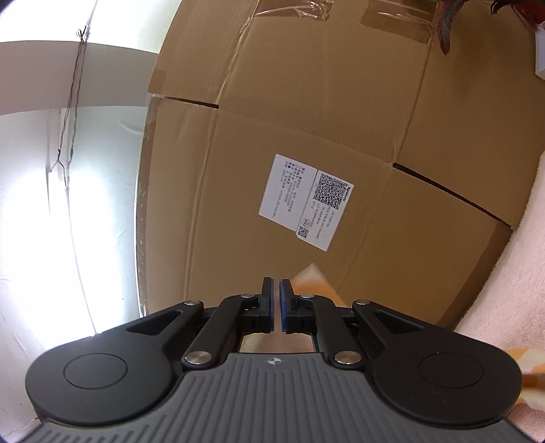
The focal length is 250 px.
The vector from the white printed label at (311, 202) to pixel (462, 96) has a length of 20.9 cm.
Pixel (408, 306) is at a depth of 27.3 cm.
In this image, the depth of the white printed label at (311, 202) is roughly 27.6 cm.
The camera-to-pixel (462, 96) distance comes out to 18.1 cm.
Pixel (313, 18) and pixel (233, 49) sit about 10.7 cm from each other.
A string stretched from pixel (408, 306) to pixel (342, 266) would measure 10.7 cm.
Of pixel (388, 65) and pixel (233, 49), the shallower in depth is pixel (388, 65).
